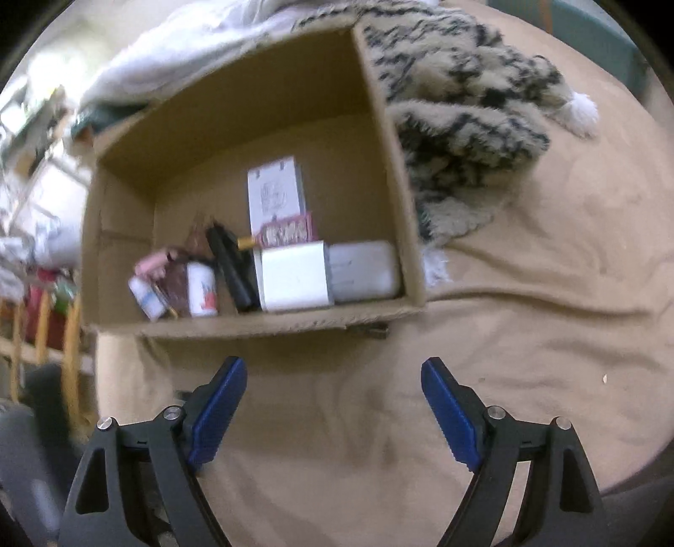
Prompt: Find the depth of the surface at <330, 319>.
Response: 10.8 cm.

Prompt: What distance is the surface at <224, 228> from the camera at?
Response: 22.3 cm.

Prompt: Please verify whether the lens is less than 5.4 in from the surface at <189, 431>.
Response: Yes.

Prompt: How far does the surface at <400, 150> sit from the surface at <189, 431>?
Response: 21.1 cm.

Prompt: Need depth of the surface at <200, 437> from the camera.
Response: 6.2 cm.

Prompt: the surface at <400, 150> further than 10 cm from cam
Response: Yes.

